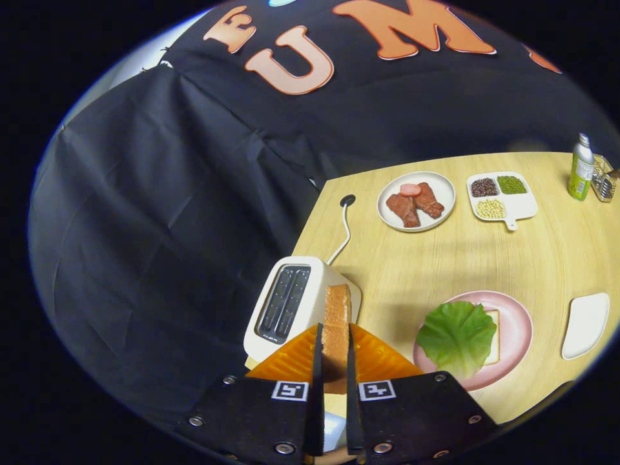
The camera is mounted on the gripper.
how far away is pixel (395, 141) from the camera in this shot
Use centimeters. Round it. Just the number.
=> 67
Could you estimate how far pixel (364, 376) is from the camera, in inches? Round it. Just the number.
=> 3
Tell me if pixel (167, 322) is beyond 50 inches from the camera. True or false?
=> False
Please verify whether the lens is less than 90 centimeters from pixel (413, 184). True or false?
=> True
